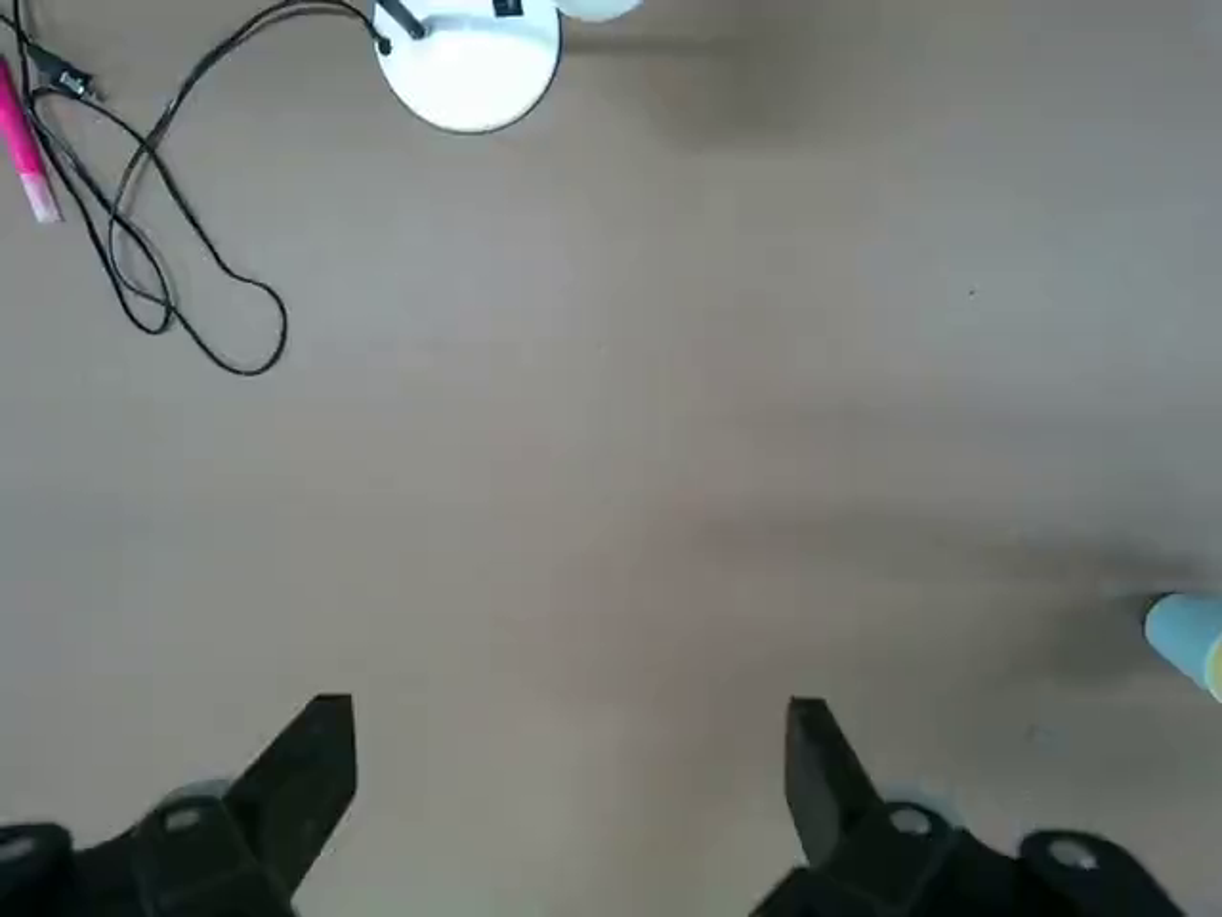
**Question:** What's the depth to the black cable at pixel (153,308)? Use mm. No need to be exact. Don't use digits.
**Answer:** Six hundred four millimetres.

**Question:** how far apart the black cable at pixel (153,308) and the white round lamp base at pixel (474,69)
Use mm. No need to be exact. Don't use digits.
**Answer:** Three hundred twenty-five millimetres.

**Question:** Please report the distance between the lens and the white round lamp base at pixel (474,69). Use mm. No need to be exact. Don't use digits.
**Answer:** Five hundred fifty-two millimetres.

